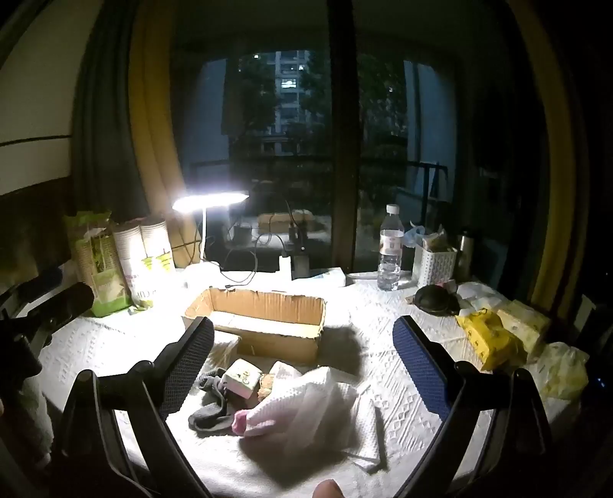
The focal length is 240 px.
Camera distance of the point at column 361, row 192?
Approx. 26.9 inches.

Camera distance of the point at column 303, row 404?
Approx. 10.0 inches.

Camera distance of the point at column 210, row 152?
Approx. 25.4 inches.

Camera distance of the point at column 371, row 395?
Approx. 12.0 inches.

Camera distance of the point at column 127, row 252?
Approx. 17.3 inches.

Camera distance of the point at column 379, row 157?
Approx. 25.5 inches.

